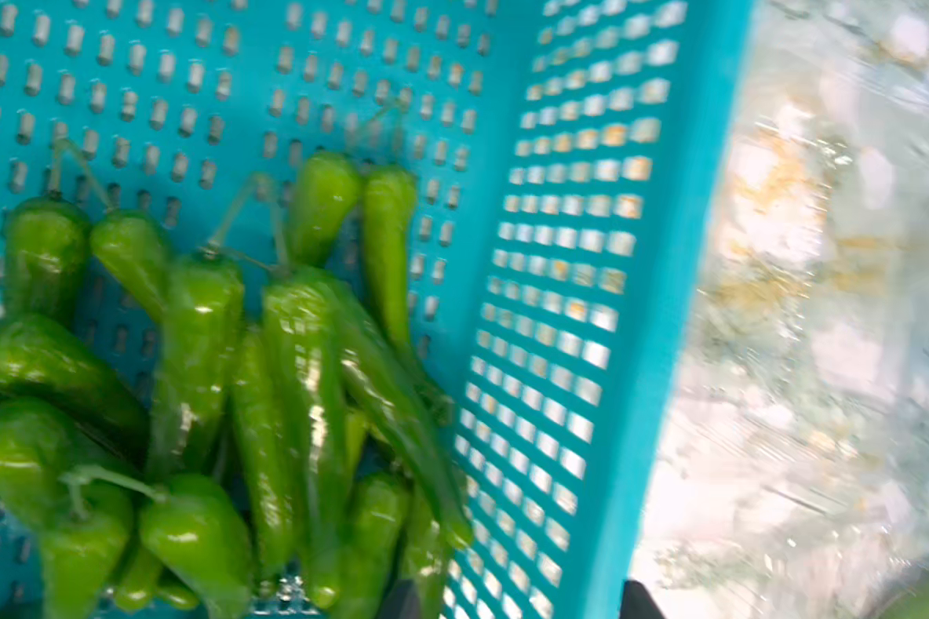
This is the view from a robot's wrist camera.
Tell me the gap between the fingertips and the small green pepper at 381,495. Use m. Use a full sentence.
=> The small green pepper at 381,495 is located 0.109 meters from the end effector's fingertips.
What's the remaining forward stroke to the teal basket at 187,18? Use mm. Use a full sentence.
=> The gripper's remaining advance to be level with the teal basket at 187,18 is 148 millimeters.
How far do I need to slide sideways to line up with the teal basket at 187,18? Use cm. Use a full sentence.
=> I need to move sideways to line up with the teal basket at 187,18, and the move is 11.3 centimeters to the left.
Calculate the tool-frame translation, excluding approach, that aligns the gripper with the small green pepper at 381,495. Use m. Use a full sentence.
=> The alignment correction needed for the small green pepper at 381,495 in the end effector's frame is 0.046 meters to the left and 0.055 meters down.
